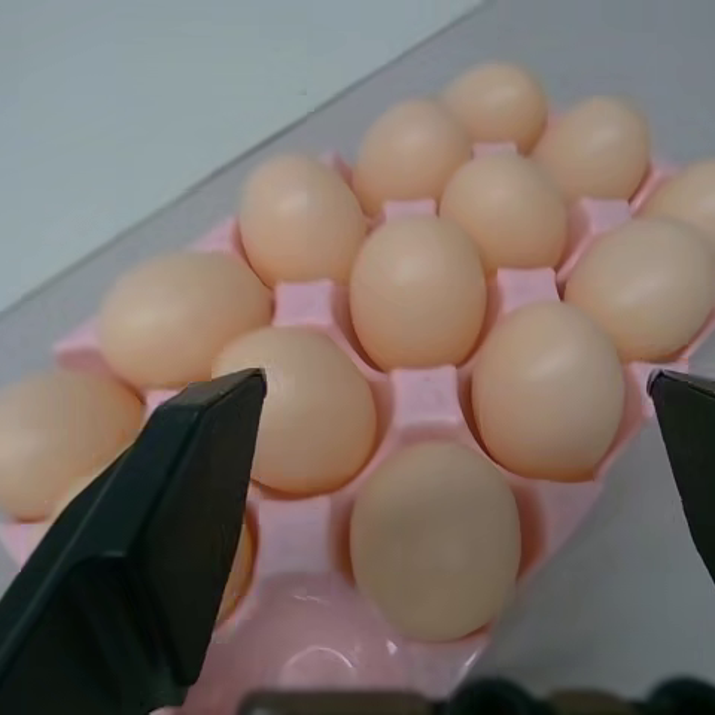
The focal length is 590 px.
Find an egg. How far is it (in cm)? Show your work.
Location: (434, 522)
Edges: (435, 441), (435, 641)
Span in pixels = 641 - 441 = 200 px
True span ≈ 4.3 cm
Distance from the camera = focal length · true span / span in pixels = 590 · 4.3 / 200 = 12.7 cm
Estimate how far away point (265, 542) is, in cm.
12.8
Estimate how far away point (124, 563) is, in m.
0.058
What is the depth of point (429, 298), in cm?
15.5
